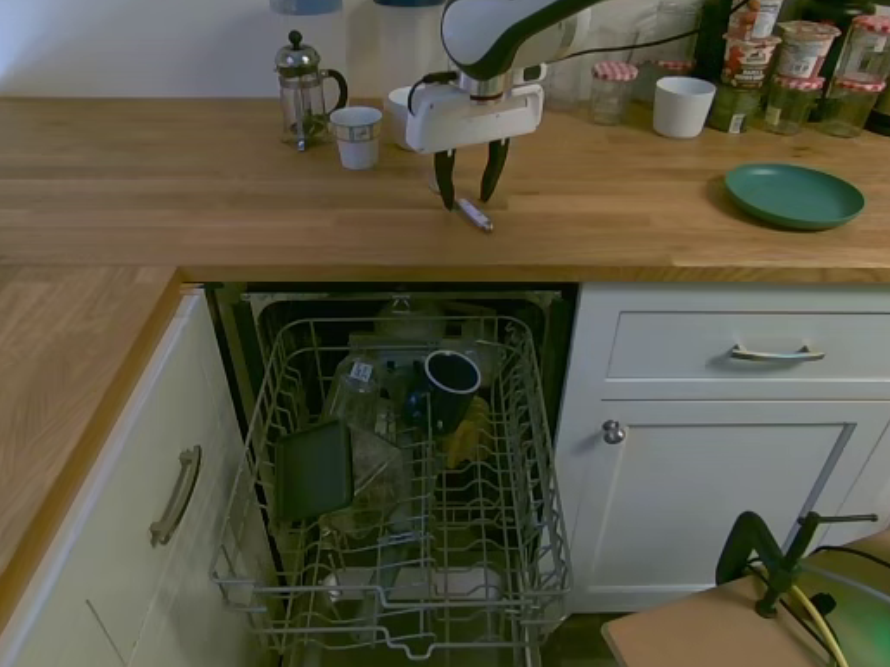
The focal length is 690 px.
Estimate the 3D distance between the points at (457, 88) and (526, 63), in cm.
14.6
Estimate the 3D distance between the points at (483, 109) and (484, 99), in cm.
2.7
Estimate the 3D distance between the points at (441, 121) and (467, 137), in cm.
5.0
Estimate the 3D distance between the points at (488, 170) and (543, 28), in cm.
33.2
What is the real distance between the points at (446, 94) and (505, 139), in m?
0.13
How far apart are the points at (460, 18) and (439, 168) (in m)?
0.25
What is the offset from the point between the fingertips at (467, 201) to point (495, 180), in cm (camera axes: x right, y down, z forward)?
3.9, -2.8, -1.0
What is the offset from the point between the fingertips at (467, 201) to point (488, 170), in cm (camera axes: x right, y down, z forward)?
2.9, -4.3, -0.7
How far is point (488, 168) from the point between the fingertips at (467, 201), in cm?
5.5
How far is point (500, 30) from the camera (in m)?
0.68
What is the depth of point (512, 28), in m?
0.67
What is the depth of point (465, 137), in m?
0.90
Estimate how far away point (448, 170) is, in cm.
93.0
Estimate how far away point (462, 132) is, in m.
0.90
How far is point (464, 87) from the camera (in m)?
0.85
